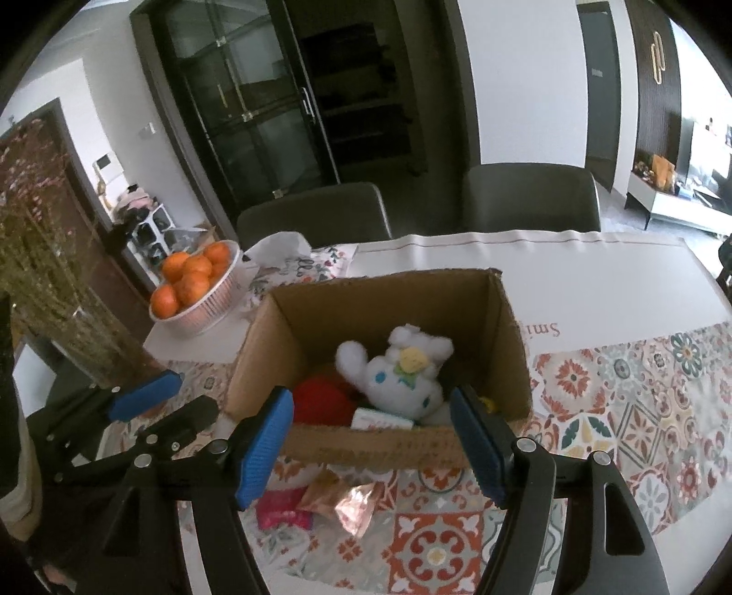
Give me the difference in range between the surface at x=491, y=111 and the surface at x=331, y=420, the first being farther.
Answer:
637mm.
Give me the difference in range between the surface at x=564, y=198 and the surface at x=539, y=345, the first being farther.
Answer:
162mm.
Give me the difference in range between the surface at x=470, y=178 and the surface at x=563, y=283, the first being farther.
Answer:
124mm.
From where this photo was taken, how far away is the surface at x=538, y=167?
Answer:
493mm.
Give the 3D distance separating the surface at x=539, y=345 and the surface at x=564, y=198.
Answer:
414mm.
